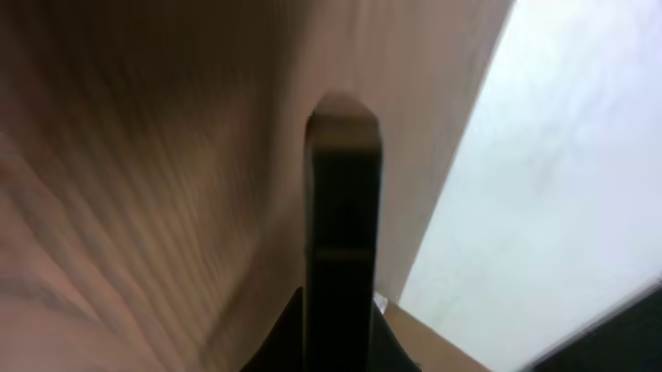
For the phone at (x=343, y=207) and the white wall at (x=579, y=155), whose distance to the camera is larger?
white wall
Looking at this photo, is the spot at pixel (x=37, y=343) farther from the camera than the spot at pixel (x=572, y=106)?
No
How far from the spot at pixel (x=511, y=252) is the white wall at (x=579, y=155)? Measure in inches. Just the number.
10.1
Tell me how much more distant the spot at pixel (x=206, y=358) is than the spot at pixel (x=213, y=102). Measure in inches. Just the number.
4.4
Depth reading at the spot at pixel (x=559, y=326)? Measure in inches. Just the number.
27.4
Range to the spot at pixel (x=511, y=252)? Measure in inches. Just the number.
26.2
